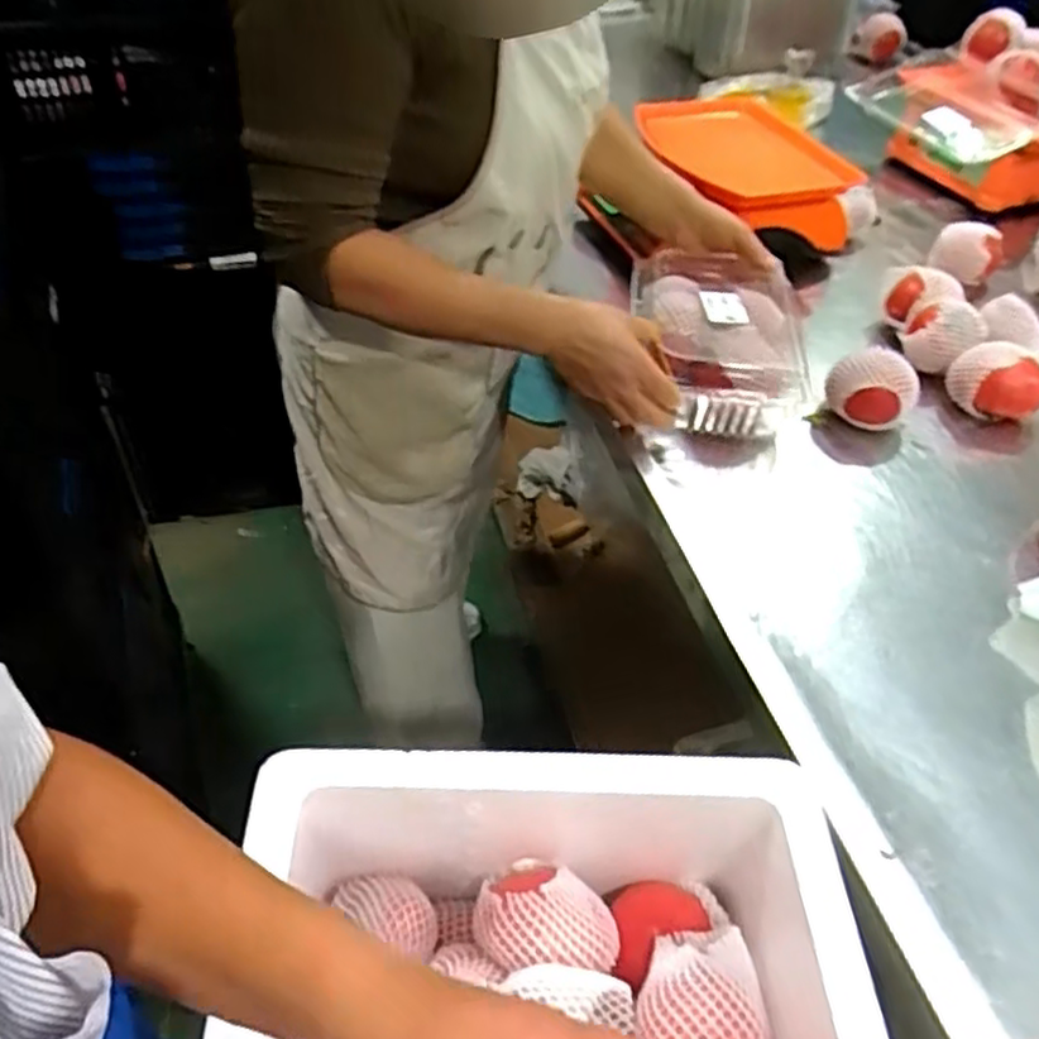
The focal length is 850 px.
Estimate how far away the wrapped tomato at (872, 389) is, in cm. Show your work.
Opposite edges: (825, 389), (920, 389)
Actual span ≈ 9.8 cm
Span in pixels = 920 − 825 = 95 px
Depth = focal length × actual span / span in pixels = 850 × 9.8 / 95 = 87.7 cm
